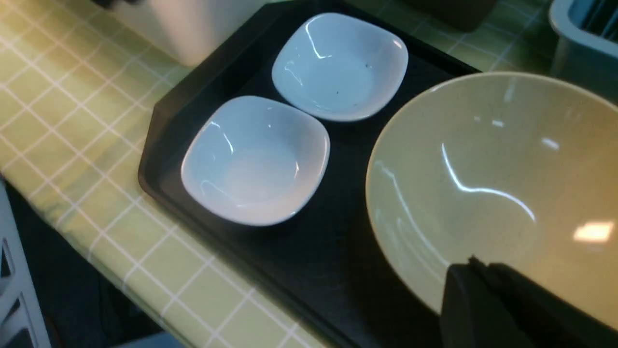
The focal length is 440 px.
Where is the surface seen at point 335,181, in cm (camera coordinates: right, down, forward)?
(2.5, 0.2, 40.1)

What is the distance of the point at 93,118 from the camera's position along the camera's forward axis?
0.450 meters

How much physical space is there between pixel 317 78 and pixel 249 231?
0.174 m

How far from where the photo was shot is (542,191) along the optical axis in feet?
1.223

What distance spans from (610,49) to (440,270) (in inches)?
8.97

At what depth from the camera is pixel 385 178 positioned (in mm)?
338

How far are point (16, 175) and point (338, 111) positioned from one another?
1.050 feet

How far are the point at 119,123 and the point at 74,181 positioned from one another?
0.234 feet

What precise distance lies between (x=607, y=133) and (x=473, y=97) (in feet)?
0.340

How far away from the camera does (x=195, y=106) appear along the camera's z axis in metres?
0.423

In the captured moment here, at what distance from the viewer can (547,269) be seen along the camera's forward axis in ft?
1.145

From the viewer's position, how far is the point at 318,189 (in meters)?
0.398

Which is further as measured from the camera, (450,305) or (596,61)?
(596,61)

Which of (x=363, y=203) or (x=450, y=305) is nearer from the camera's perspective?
(x=450, y=305)

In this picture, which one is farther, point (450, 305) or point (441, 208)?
point (441, 208)

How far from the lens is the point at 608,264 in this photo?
0.325 metres

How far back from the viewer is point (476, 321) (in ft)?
0.298

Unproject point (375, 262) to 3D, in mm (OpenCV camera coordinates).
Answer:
(56, 70, 366)

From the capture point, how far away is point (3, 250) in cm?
45.7

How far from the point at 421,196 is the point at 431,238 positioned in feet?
0.116

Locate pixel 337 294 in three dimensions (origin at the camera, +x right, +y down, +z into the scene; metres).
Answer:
(0.024, 0.094, 0.357)
